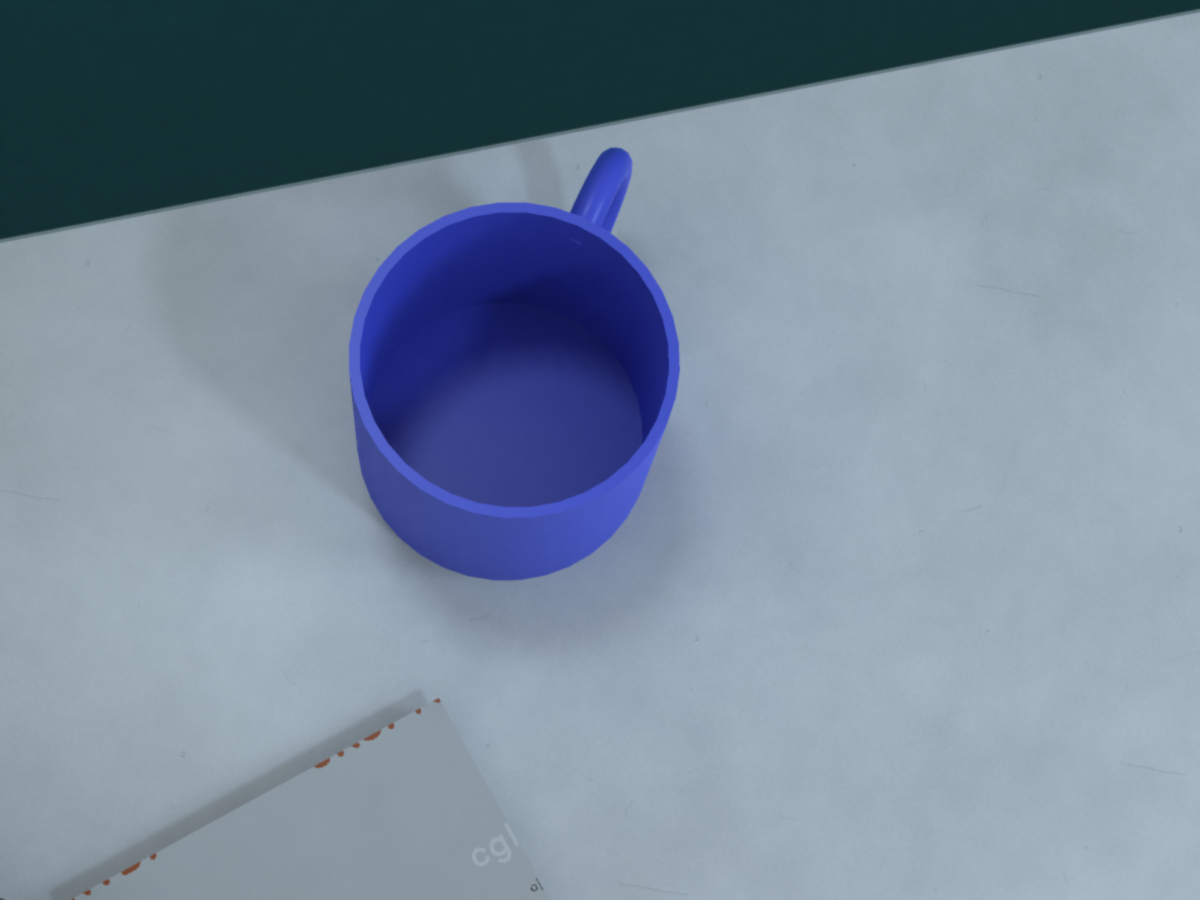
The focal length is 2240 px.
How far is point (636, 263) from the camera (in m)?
0.628
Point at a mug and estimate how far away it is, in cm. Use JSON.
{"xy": [513, 382], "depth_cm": 69.7}
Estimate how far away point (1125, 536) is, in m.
0.704
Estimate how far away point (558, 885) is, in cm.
66.2
